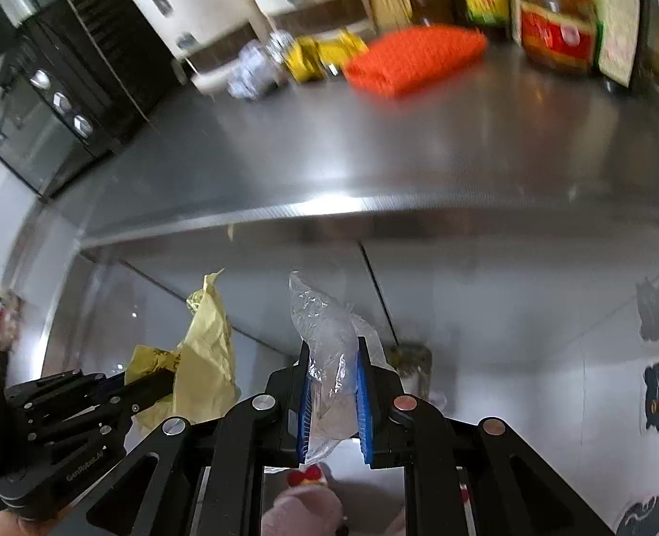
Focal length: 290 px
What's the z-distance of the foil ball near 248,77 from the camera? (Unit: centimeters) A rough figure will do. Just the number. 24
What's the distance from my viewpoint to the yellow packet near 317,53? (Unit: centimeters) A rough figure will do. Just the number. 23
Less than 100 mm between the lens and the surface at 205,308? No.
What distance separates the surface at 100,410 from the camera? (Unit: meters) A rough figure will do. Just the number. 0.11
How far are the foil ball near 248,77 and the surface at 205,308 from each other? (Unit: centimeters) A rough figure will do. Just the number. 23
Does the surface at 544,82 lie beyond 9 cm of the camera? Yes.
